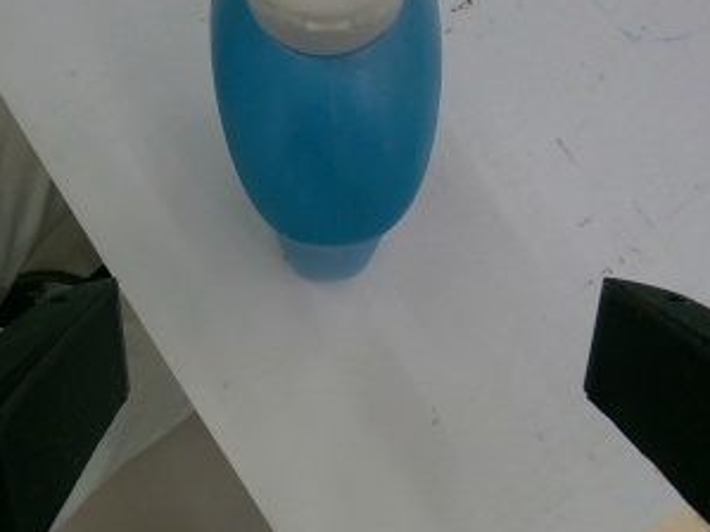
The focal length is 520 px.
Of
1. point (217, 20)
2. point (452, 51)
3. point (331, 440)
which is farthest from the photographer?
point (452, 51)

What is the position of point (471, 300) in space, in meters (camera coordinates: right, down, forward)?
(0.060, 0.018, 0.275)

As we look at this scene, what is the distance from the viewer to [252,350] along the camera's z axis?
0.266 meters

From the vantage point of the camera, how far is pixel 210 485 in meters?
0.882

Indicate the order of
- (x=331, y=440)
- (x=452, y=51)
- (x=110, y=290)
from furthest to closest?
(x=452, y=51) → (x=331, y=440) → (x=110, y=290)

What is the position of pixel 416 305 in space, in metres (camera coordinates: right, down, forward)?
(0.031, 0.021, 0.273)

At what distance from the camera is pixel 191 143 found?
0.274 metres

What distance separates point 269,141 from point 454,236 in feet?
0.594

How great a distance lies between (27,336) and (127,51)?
25.7 cm

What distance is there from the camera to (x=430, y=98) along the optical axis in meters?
0.117

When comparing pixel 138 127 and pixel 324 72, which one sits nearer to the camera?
pixel 324 72

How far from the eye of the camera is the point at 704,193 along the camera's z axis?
28.9cm

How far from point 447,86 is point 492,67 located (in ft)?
0.088

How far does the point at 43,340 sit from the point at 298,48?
0.069 metres

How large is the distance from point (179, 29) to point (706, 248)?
30.6 centimetres

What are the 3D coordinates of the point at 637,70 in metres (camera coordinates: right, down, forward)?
(0.152, -0.106, 0.293)

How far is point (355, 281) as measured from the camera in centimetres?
27.2

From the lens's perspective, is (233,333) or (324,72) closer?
(324,72)

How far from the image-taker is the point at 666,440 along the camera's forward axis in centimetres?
8.4

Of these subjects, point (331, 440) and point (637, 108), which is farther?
point (637, 108)

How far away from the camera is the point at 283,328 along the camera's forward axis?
10.56 inches

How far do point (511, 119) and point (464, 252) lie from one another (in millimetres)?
77

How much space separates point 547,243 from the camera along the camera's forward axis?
0.921 feet
